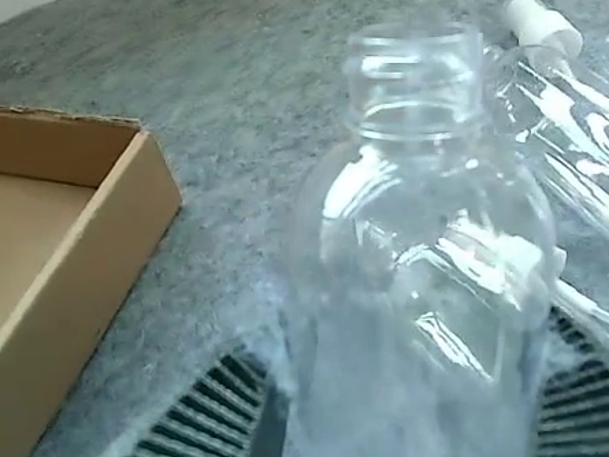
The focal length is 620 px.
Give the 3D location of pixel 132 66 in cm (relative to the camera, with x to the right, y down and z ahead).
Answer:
(-9.3, -8.8, 34.3)

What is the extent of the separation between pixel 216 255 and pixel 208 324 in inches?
1.24

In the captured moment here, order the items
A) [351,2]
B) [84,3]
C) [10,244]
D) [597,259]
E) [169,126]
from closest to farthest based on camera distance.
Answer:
[597,259]
[10,244]
[169,126]
[351,2]
[84,3]

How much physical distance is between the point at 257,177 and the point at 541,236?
4.72 inches

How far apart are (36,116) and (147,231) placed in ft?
0.233

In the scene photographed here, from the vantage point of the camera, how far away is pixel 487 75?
0.274 metres

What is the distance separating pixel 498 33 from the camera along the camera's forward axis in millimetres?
296

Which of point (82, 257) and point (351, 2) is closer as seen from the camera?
point (82, 257)

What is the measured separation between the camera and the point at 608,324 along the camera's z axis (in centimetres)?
19.4

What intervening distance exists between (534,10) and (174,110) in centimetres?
17.6

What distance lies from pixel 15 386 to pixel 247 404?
0.393 ft

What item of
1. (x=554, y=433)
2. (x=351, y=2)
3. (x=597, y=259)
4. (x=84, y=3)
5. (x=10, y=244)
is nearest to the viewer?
(x=554, y=433)

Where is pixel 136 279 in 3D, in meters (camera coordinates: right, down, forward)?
(-0.065, 0.020, 0.244)

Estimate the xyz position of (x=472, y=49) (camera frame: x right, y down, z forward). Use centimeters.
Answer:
(7.9, -8.4, 28.8)

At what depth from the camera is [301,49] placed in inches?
12.65

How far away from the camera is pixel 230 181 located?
0.271 meters

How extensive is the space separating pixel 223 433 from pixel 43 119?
7.98 inches

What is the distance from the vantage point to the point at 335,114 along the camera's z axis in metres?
0.284

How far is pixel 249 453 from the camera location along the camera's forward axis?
0.315 feet

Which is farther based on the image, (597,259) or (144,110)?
(144,110)

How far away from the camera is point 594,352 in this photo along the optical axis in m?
0.100

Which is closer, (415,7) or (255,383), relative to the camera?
(255,383)

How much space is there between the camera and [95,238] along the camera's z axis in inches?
8.52
